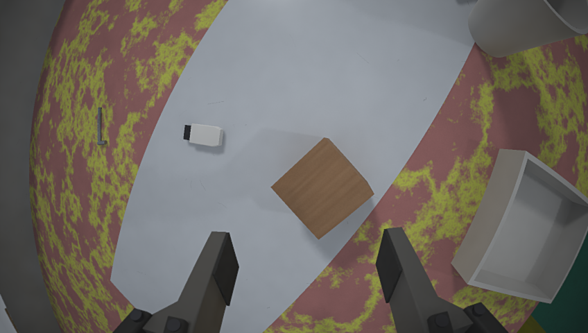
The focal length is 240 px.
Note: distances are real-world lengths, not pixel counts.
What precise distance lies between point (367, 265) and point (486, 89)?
19.1 cm

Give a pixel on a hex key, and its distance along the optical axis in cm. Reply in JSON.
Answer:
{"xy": [99, 128], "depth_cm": 24.5}

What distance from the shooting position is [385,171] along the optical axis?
0.609ft

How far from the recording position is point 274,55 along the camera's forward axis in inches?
7.63

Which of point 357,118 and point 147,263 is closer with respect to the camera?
point 357,118

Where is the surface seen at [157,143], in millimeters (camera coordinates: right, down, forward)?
(-145, -25, 228)

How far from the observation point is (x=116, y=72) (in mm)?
235

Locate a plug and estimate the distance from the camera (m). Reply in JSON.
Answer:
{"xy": [203, 134], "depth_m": 0.206}

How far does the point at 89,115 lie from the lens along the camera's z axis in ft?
0.833

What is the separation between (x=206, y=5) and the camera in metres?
0.202

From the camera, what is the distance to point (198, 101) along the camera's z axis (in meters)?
0.213

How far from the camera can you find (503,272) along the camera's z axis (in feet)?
0.540

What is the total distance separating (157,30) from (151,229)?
0.760ft

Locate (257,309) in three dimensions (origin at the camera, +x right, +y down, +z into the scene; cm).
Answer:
(-3.9, 15.3, 22.5)

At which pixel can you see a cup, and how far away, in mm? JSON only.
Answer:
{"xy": [513, 30], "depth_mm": 100}

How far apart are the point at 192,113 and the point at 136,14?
0.180 meters

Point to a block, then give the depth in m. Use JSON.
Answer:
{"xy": [323, 188], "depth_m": 0.150}

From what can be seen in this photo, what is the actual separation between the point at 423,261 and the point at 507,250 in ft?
0.321

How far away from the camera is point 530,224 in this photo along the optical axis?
15.5 cm

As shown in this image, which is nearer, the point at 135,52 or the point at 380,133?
the point at 380,133

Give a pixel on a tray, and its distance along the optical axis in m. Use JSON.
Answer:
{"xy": [523, 230], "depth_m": 0.157}

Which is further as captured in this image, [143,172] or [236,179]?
[143,172]
